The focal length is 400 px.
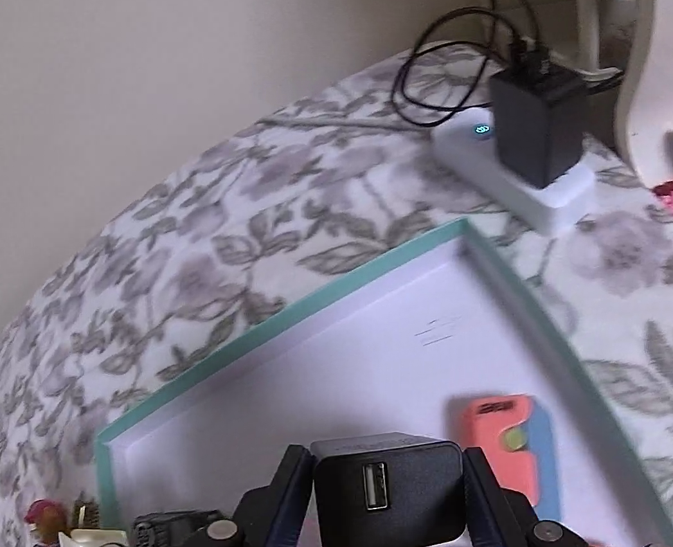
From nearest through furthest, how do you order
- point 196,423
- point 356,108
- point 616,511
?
point 616,511, point 196,423, point 356,108

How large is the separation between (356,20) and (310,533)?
1.633 feet

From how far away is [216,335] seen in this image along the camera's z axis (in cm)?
26.7

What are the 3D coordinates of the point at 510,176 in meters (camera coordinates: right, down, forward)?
(0.101, -0.062, 0.216)

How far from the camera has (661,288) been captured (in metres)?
0.167

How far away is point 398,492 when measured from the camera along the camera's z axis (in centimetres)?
8.7

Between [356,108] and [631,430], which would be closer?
[631,430]

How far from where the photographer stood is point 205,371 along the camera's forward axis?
0.224 m

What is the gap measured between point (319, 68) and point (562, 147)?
1.123 feet

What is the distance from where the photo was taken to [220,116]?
0.437 meters

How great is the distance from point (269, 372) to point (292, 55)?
36.9cm

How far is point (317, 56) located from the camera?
424mm

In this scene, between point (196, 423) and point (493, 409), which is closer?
point (493, 409)

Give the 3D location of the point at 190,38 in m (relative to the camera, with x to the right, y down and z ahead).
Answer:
(-0.168, -0.272, 0.369)

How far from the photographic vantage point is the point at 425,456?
0.091 metres

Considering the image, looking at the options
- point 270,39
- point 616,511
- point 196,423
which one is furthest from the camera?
point 270,39

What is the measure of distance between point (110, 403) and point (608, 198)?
401mm

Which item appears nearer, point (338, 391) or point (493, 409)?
point (493, 409)

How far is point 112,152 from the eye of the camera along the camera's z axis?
0.419 m

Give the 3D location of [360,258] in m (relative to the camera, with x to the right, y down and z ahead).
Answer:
(0.016, -0.010, 0.255)

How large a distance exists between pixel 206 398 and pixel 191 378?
21 mm

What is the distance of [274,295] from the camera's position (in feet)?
0.869

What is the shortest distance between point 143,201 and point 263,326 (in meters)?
0.322
